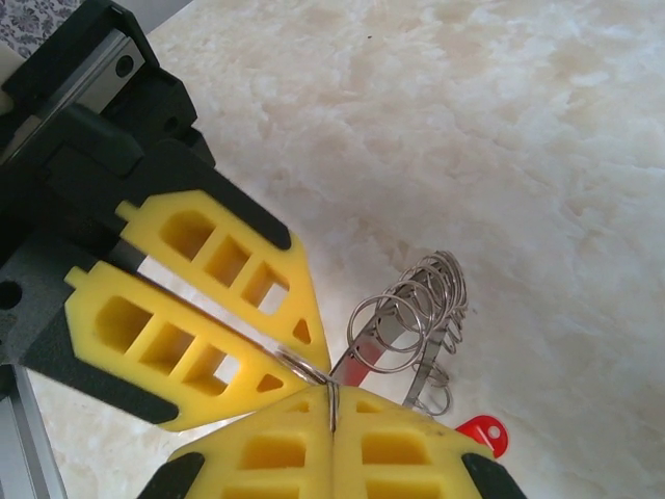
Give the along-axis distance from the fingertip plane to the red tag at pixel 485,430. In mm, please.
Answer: 87 millimeters
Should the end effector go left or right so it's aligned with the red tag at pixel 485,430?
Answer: right
